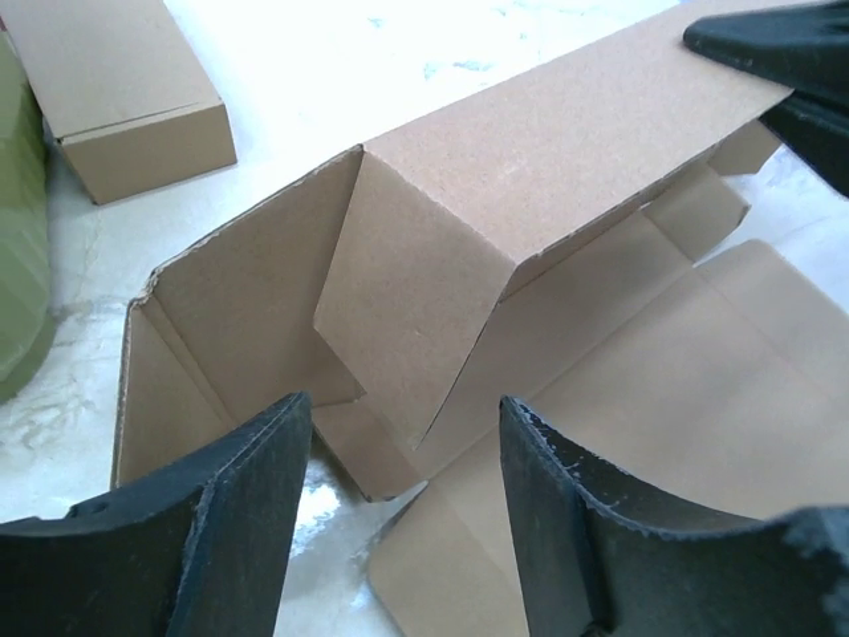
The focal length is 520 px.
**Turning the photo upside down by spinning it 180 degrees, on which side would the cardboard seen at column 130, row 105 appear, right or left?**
Right.

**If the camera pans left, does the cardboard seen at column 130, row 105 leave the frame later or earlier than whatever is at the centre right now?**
Later.

